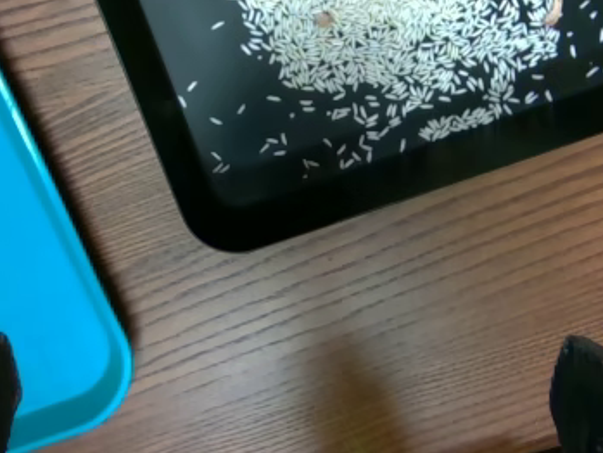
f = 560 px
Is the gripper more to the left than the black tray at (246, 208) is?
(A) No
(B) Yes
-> A
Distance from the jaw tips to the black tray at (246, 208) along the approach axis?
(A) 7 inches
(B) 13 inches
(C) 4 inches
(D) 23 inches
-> A
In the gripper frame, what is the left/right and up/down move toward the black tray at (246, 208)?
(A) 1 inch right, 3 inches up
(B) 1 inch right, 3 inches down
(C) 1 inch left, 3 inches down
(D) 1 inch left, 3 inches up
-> C
